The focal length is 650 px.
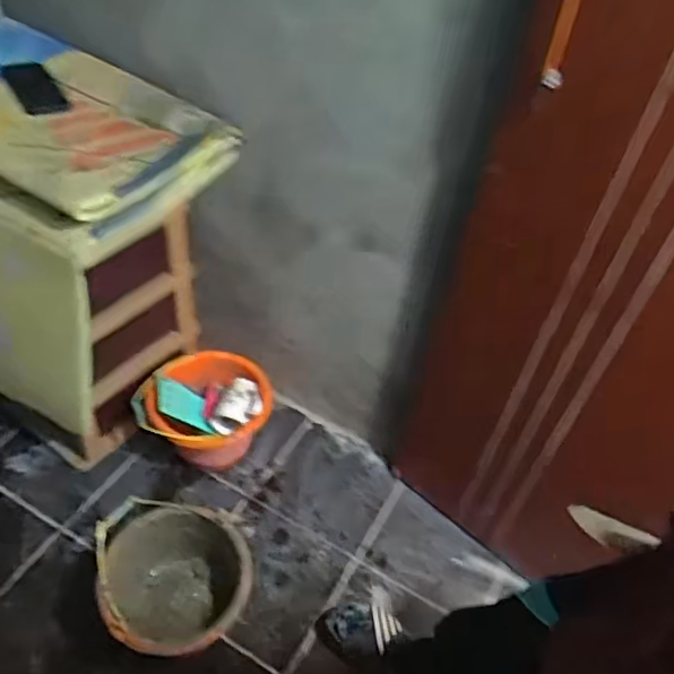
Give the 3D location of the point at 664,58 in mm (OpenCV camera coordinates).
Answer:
(423, -360, 843)

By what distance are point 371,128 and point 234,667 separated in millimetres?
1084

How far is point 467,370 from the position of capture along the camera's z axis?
51.05 inches

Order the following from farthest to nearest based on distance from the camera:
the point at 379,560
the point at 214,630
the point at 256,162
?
1. the point at 379,560
2. the point at 256,162
3. the point at 214,630

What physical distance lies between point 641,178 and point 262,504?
1.09m

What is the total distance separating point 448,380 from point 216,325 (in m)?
0.62

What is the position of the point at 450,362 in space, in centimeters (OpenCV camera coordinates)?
(22.4, 5.0, 128.8)

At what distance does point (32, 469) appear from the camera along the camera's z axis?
156.5 centimetres

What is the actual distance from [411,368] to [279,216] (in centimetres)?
44.8

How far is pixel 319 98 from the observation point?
1.18 meters

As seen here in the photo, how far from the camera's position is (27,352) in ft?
3.70

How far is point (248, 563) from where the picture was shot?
4.221ft

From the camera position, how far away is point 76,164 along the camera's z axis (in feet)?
3.40

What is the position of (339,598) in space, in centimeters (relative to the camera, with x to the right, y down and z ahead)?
(0.6, 55.4, 138.2)

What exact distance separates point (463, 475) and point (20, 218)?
982 mm

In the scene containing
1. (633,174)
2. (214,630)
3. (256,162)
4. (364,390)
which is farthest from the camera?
(364,390)

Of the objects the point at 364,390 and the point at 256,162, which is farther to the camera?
the point at 364,390

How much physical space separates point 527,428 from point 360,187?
57.0 centimetres

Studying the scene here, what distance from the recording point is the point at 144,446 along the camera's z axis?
5.344 ft

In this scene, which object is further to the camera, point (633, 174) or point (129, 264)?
point (129, 264)

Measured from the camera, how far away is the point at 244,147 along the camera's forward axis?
1232 millimetres

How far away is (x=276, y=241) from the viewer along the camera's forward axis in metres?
1.49

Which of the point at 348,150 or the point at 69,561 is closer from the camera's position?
the point at 348,150
